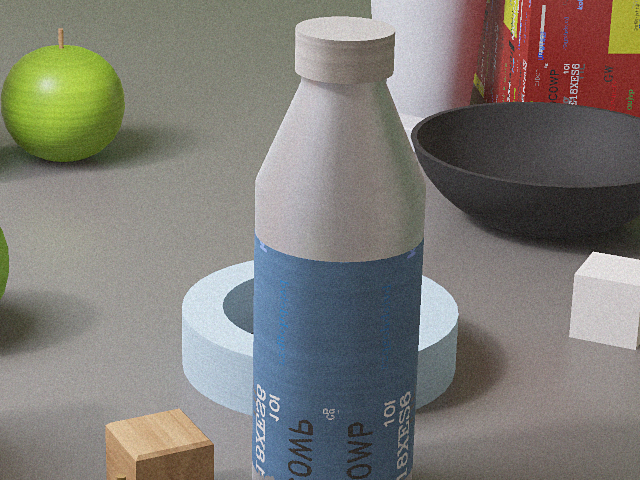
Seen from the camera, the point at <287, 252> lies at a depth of 507 mm.
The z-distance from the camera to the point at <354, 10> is 1216 mm.
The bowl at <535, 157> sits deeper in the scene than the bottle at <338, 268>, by 359 mm.
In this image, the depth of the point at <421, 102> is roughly 949 mm.
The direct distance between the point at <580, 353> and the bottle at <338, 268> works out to 201 mm.
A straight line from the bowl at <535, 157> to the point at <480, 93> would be 164 mm long.
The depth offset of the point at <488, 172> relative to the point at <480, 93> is -167 mm.
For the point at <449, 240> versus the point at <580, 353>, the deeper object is the point at <449, 240>.
